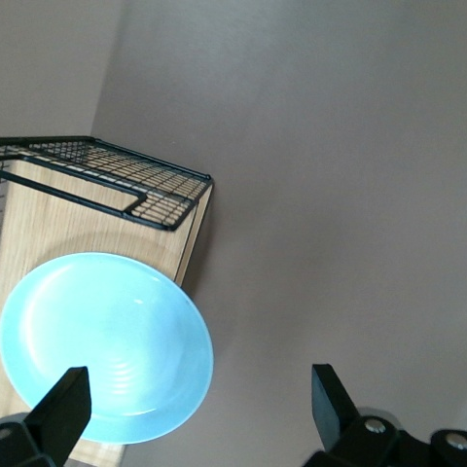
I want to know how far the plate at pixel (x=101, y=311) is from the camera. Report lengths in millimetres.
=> 321 mm
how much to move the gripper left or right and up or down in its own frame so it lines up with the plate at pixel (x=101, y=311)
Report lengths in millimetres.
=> 94 mm left and 24 mm down
